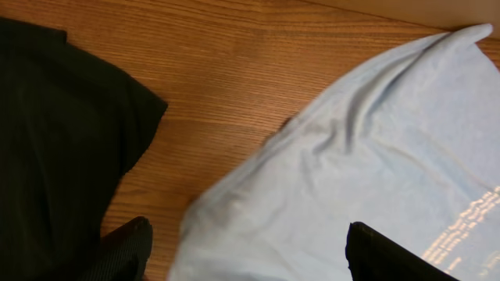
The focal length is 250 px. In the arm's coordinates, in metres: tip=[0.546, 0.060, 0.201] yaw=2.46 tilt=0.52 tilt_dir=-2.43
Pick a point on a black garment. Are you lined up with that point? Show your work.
Black garment: pixel (80, 113)
Going straight down, the gripper lands at: (232, 178)
Gap right in the picture ≈ -0.167 m
Gap up in the picture ≈ 0.072 m
Picture right, in the arm's axes = (cos(yaw), sin(yaw)) = (cos(2.46), sin(2.46)) = (-0.777, 0.630)
Picture up, in the arm's axes = (-sin(yaw), cos(yaw)) = (-0.630, -0.777)
Move = gap right * picture right + gap up * picture up = -0.167 * (-0.777, 0.630) + 0.072 * (-0.630, -0.777) = (0.084, -0.161) m
Goal = tip + move = (0.546, 0.060) + (0.084, -0.161) = (0.630, -0.101) m
Length of the move = sqrt(0.084^2 + (-0.161)^2) = 0.182 m
Lined up (within 0.02 m)? 0.182 >= 0.02, so no
